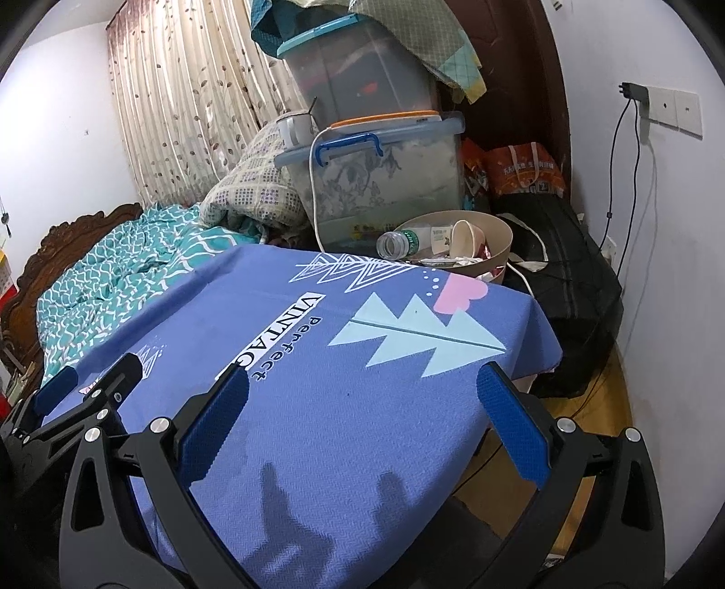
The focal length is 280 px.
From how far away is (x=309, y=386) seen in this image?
237 millimetres

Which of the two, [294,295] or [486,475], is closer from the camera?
[294,295]

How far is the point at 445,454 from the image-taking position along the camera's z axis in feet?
0.52

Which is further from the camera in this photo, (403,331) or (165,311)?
(165,311)

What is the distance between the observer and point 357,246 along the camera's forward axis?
73.1 centimetres

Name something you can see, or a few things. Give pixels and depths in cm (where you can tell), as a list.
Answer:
- black bag [571,290]: 55.9 cm
- mug [295,127]: 56.2 cm
- blue printed cloth [363,408]: 20.6 cm
- clear plastic bottle [401,243]
- beige round bin [501,243]
- paper cup [467,240]: 44.8 cm

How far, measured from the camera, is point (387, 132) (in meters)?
0.50

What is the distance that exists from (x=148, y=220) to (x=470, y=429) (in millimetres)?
2365

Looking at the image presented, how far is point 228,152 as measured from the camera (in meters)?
1.39

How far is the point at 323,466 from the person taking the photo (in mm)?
170

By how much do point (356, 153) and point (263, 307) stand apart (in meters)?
0.39

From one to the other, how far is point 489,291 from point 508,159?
3.488 feet

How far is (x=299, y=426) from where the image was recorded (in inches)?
8.01

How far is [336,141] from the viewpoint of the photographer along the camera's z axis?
527mm

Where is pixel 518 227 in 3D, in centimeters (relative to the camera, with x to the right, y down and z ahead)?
(48.8, -20.0, 76.3)

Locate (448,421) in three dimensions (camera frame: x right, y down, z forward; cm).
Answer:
(6.1, 9.2, 17.7)

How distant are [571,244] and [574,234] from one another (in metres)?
0.08

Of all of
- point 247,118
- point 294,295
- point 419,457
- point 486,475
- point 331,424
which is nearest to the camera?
point 419,457
